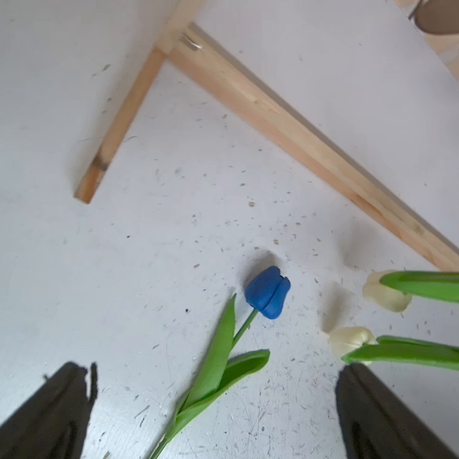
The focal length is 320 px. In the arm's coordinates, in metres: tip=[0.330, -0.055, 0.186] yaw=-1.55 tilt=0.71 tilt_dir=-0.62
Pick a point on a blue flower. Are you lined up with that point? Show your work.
Blue flower: at (268, 293)
Going straight down, the gripper lands at: (115, 284)
Error right in the picture ≈ 0.125 m
Error up in the picture ≈ -0.012 m
Picture right, in the arm's axes = (cos(yaw), sin(yaw)) = (cos(-1.55), sin(-1.55)) = (0.021, -1.000)
Picture up, in the arm's axes = (-sin(yaw), cos(yaw)) = (1.000, 0.021)
Move = error right * picture right + error up * picture up = 0.125 * (0.021, -1.000) + (-0.012) * (1.000, 0.021) = (-0.009, -0.125) m
Goal = tip + move = (0.330, -0.055) + (-0.009, -0.125) = (0.321, -0.180) m
Distance to move = sqrt((-0.009)^2 + (-0.125)^2) = 0.125 m
Lined up (within 0.02 m)? 0.125 >= 0.02, so no
